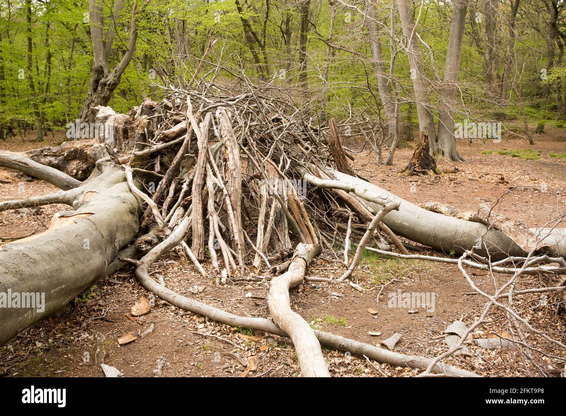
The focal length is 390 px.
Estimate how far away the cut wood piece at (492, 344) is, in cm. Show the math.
Edges: (476, 343), (513, 343)
True size ≈ 32.5 cm
Size in pixels = 513 - 476 = 37 px
Depth = focal length * true size / size in pixels = 390 * 32.5 / 37 = 342.6 cm
